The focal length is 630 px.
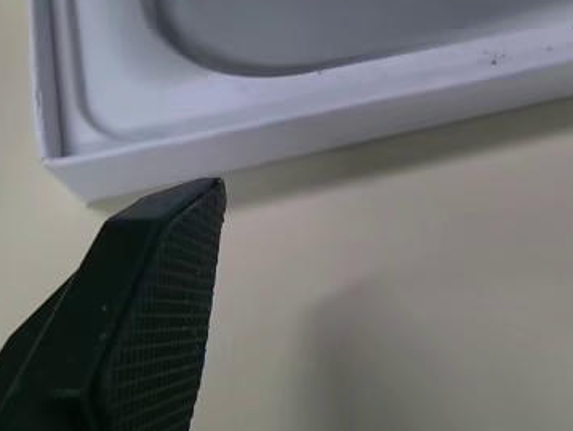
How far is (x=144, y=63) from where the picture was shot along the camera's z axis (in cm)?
15.7

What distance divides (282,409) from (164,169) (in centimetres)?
5.7

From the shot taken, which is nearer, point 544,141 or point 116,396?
point 116,396

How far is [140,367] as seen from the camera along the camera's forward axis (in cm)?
6.9

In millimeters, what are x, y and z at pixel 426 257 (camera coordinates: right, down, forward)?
(31, 9, 138)

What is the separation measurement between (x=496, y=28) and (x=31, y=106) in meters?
0.115

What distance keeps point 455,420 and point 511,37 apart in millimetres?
88

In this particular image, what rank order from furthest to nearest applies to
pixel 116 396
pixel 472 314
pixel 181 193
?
pixel 472 314, pixel 181 193, pixel 116 396

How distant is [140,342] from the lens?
6.9 cm

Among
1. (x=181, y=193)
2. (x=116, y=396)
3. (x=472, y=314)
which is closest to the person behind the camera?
(x=116, y=396)

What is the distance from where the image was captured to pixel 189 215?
3.35 inches

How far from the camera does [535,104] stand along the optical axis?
0.146 meters

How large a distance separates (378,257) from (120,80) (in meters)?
0.075

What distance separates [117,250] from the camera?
7.4 cm

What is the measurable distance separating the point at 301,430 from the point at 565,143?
8.7 centimetres

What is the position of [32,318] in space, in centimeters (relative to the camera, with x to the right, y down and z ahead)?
(-2.6, 1.0, 6.8)

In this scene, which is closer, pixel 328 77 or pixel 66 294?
pixel 66 294

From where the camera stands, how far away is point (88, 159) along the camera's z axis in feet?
0.451

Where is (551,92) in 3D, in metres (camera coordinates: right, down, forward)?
(0.063, -0.029, 0.143)

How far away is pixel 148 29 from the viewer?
0.160m

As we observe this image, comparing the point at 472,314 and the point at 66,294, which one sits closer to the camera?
the point at 66,294

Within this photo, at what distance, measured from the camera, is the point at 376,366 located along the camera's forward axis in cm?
13.2
